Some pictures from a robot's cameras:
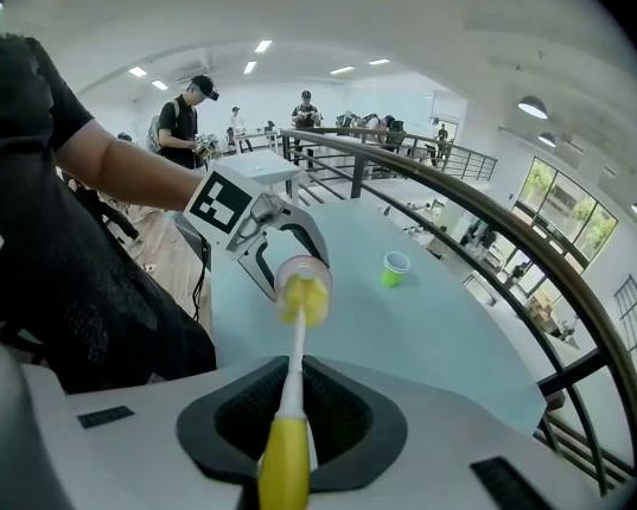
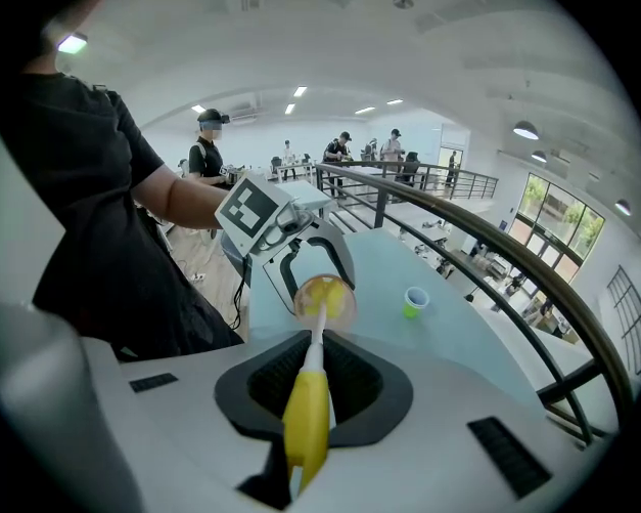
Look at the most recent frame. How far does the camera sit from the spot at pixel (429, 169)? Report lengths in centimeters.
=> Approximately 281.4 cm
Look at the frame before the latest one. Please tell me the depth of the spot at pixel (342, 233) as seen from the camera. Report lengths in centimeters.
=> Approximately 74.0 cm
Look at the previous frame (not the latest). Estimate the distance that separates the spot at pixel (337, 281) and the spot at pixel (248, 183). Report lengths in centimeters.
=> Approximately 41.9 cm
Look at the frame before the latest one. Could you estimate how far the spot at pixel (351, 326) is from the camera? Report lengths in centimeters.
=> Approximately 43.8 cm
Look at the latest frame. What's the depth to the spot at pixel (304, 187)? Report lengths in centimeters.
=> Approximately 192.7 cm
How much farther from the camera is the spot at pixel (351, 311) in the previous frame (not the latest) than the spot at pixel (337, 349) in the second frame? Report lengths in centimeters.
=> 38.7 cm
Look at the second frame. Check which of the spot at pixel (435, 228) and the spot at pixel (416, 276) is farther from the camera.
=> The spot at pixel (435, 228)
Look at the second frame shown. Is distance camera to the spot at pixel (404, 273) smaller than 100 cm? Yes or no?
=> Yes
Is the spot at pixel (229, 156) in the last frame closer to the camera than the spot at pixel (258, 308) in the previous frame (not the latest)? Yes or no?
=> No
